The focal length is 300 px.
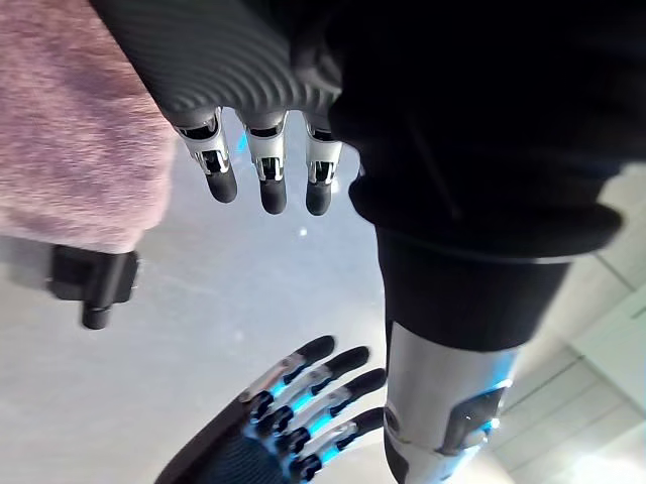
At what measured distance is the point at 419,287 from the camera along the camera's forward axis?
6.7cm

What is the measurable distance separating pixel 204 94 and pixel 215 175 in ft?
0.293

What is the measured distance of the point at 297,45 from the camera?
65 millimetres

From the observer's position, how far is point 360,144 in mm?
63

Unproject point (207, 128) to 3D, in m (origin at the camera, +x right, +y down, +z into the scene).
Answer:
(-0.052, -0.051, 0.129)

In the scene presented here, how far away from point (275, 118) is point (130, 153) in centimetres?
9.4

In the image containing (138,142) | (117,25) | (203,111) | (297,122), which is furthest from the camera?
(297,122)

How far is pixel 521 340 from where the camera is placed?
0.070m

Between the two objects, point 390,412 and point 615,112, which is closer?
point 615,112

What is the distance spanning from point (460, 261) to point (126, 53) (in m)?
0.095

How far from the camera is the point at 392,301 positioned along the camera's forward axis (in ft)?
0.253

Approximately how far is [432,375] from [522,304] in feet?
0.099

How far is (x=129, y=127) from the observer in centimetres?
15.4

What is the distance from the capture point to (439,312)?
66 millimetres

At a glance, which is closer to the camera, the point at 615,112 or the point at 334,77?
the point at 615,112

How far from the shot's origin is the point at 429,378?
81 mm

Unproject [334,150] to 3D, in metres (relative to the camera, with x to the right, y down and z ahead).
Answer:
(0.002, -0.056, 0.171)

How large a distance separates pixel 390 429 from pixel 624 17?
0.404 feet

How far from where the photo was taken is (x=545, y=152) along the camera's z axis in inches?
1.97

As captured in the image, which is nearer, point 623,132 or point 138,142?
point 623,132

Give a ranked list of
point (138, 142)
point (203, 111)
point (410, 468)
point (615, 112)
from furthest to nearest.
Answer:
point (138, 142)
point (410, 468)
point (203, 111)
point (615, 112)

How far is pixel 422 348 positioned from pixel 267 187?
0.506 feet

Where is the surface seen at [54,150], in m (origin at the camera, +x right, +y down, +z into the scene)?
(-0.133, -0.048, 0.146)
